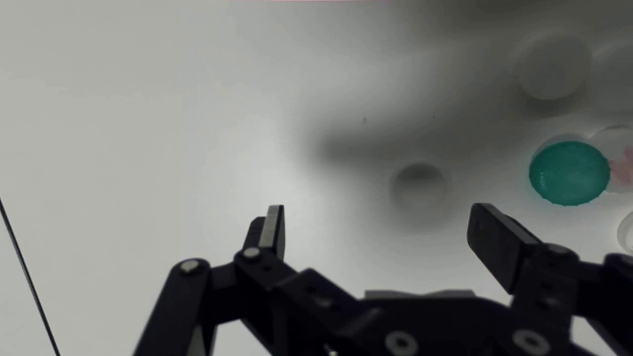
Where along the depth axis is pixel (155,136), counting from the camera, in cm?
24.7 centimeters

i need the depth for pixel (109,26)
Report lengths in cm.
23.4 centimeters

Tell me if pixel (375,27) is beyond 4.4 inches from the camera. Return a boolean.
true

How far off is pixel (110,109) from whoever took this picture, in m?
0.246 meters

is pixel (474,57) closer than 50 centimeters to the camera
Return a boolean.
true

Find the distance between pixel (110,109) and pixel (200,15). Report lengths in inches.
3.7 inches

